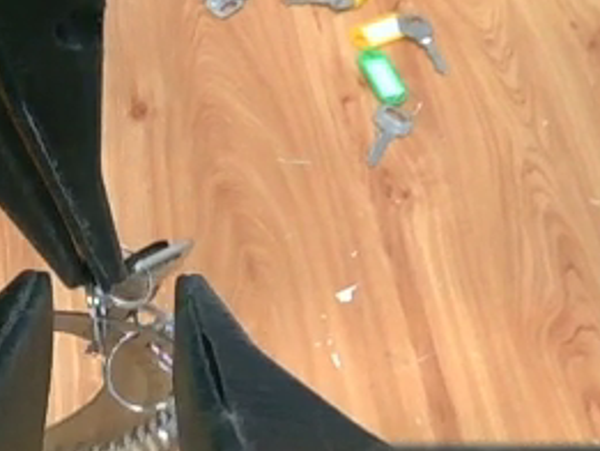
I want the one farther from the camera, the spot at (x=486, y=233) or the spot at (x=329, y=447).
spot at (x=486, y=233)
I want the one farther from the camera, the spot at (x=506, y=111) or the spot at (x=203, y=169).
spot at (x=506, y=111)
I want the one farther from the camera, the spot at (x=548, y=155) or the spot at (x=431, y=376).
spot at (x=548, y=155)
